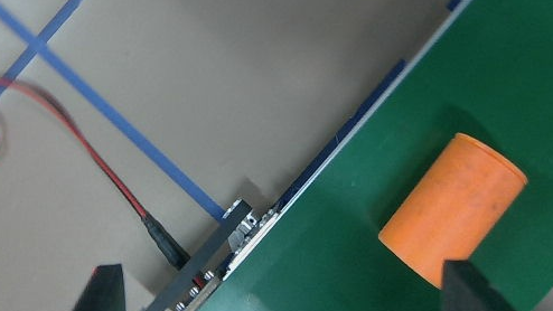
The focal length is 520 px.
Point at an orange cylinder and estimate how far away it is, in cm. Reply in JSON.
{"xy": [470, 186], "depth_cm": 30.0}
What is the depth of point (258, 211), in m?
0.406
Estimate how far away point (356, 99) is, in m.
0.405
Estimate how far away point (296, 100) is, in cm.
41.0
